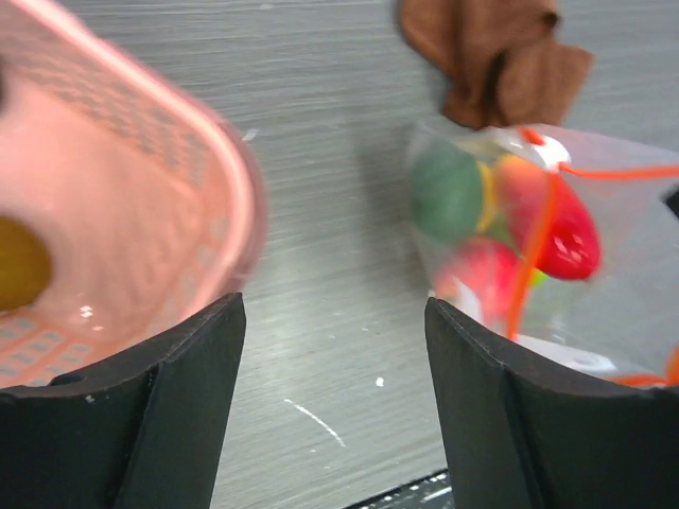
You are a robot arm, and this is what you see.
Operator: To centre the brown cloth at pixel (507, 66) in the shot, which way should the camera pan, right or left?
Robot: Right.
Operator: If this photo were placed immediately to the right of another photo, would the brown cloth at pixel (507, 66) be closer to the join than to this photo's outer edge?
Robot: No.
